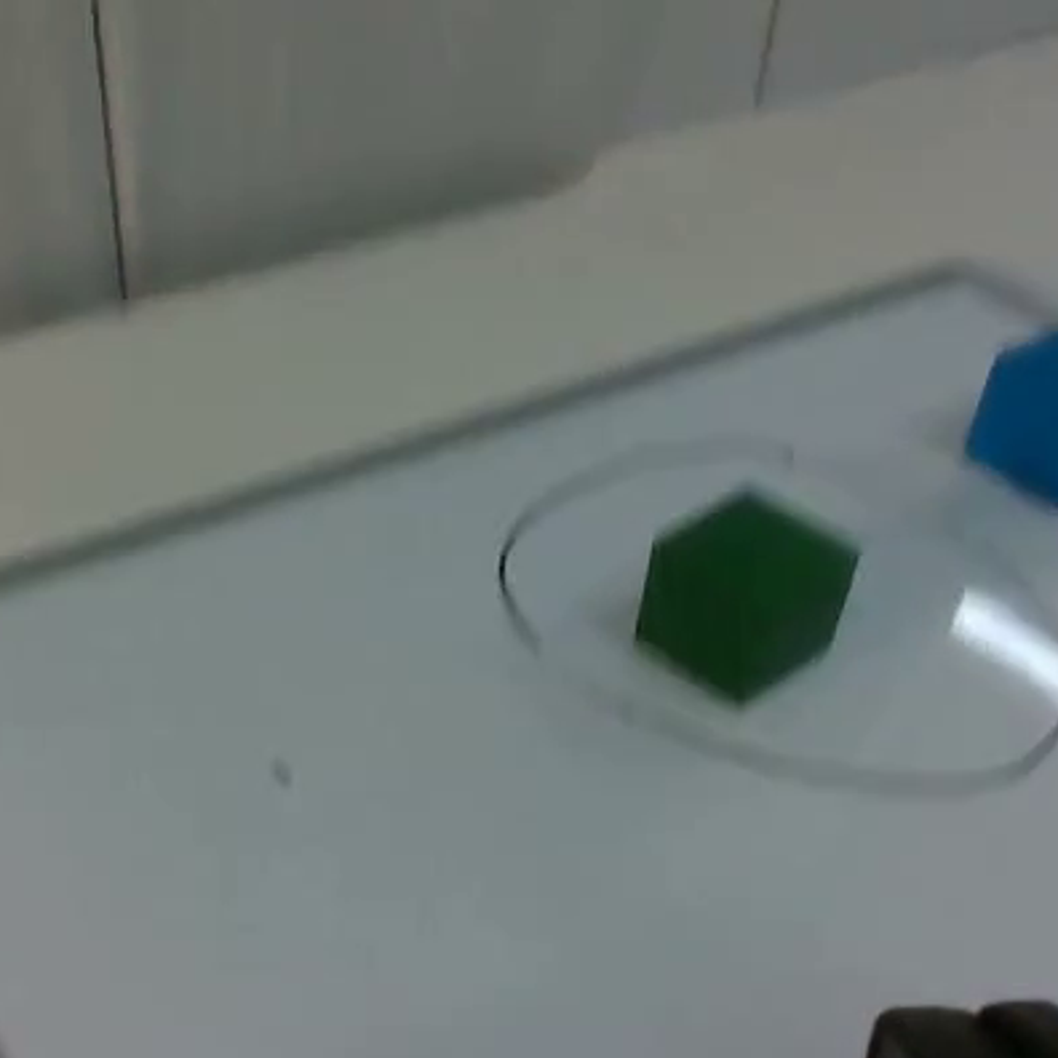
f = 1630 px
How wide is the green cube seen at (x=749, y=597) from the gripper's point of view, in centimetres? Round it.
7 cm
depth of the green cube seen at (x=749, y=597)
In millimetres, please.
537 mm
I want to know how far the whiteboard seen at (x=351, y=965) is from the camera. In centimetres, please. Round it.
48 cm
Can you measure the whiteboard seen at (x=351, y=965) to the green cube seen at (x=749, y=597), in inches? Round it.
7 in
